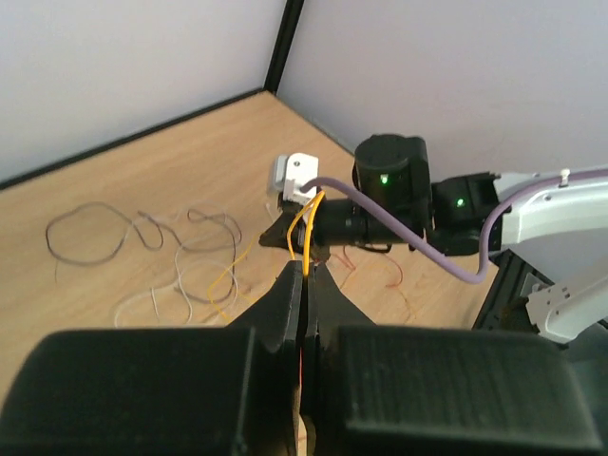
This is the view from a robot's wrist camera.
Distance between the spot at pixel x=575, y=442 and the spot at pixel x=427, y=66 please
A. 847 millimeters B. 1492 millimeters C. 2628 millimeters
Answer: A. 847 millimeters
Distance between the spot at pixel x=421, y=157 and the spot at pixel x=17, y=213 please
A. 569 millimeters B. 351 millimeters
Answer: A. 569 millimeters
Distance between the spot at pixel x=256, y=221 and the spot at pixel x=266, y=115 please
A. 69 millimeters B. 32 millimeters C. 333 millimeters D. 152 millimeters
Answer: C. 333 millimeters
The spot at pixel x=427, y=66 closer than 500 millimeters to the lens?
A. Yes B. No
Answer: B. No
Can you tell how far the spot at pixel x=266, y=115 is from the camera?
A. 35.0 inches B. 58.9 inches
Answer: A. 35.0 inches
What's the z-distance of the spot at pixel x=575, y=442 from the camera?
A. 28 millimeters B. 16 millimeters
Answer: A. 28 millimeters
